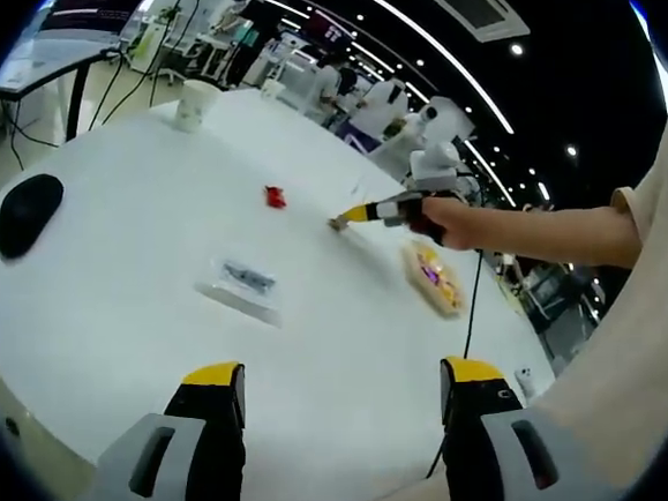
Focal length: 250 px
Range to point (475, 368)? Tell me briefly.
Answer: Depth: 3.4 inches.
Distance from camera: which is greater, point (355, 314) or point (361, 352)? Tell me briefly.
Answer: Point (355, 314), I'd say.
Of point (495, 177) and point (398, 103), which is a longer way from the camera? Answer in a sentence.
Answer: It's point (495, 177).
